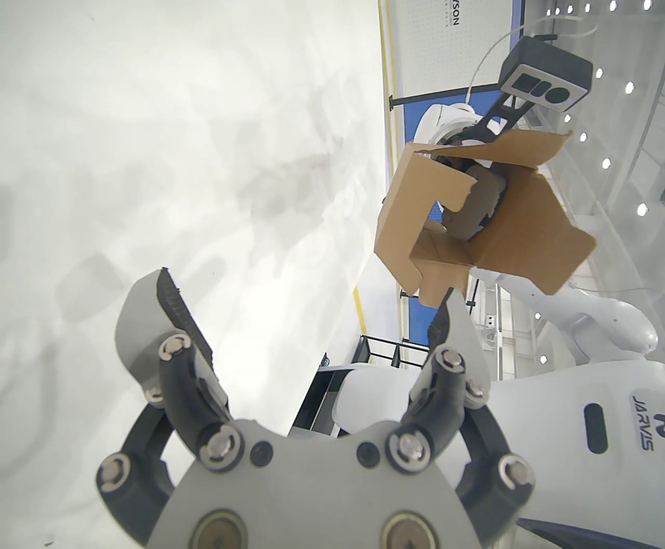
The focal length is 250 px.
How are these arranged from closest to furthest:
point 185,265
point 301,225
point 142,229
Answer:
point 142,229, point 185,265, point 301,225

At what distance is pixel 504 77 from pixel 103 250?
0.32 metres

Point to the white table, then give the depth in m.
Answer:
(155, 155), 0.148 m

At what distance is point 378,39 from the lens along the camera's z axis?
470 mm

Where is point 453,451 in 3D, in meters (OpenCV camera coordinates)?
(0.235, 0.299, 0.414)

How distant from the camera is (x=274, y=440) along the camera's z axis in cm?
5.8

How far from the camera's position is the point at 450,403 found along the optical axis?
70 mm

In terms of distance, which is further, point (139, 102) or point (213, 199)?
point (213, 199)

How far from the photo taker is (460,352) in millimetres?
87

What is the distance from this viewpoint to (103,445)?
5.36 inches

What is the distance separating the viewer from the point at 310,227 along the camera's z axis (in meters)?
0.34

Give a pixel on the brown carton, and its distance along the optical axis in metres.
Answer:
(410,207), 0.182 metres

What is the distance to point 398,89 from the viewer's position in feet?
8.01

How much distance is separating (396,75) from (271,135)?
294.5 cm

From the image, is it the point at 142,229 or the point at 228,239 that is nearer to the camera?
the point at 142,229

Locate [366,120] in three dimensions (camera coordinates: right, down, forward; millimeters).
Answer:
(95, -306, 474)

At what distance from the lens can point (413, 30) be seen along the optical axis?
2.06 m

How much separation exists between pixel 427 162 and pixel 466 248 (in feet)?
0.27

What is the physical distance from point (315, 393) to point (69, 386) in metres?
0.73
